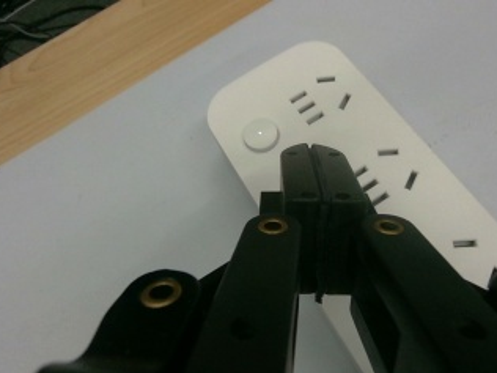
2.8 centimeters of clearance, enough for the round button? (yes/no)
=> Yes
